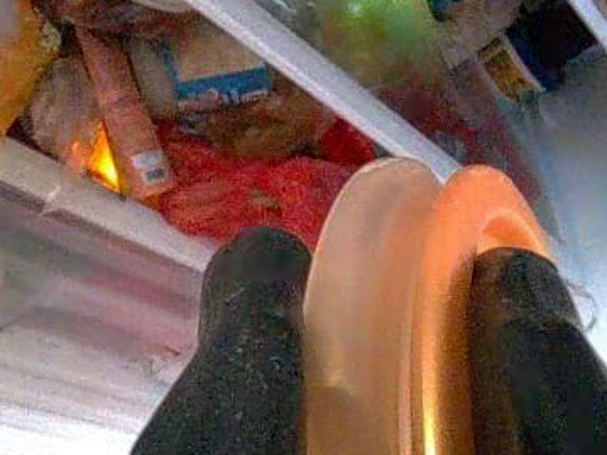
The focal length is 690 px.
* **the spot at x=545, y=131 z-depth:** 718 millimeters.
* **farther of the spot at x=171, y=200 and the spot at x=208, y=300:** The spot at x=171, y=200.
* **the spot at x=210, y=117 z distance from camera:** 550 millimeters.
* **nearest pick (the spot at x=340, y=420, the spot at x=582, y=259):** The spot at x=340, y=420.
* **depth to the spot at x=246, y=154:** 555 millimeters.
